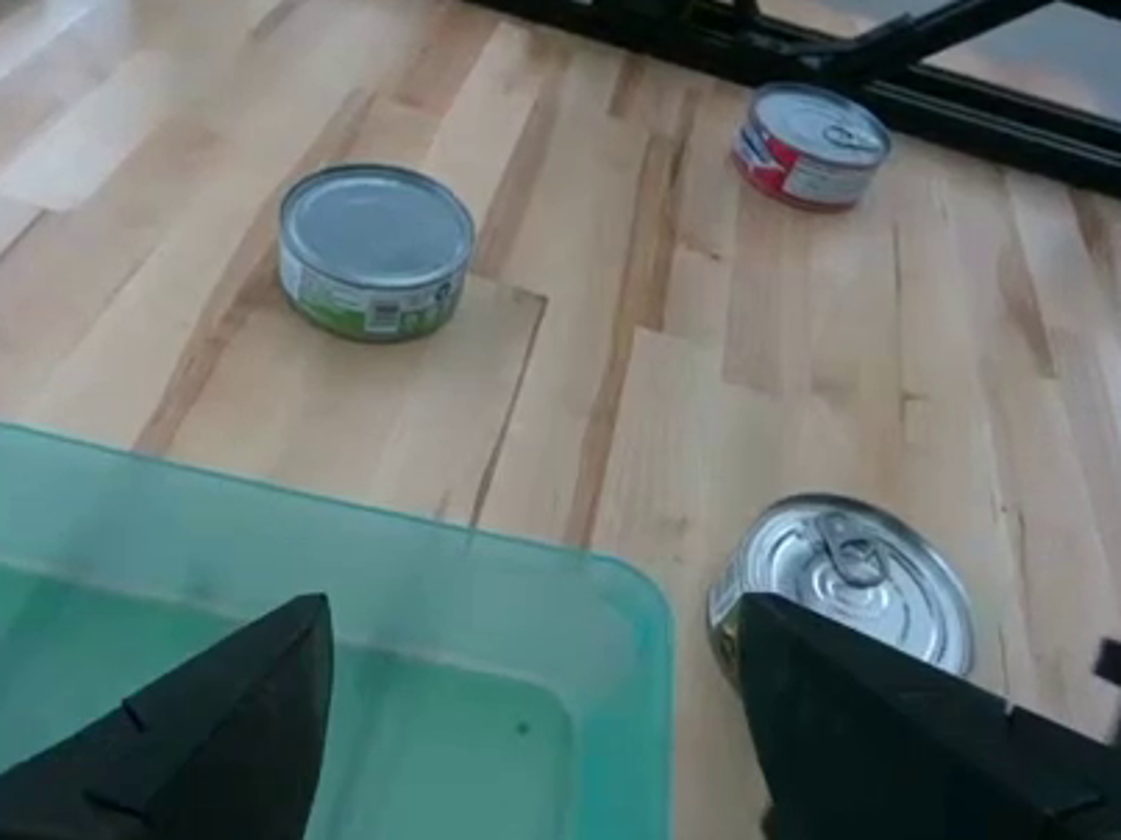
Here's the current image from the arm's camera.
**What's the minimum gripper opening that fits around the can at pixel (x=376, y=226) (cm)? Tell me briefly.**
Around 8.2 cm, I'd say.

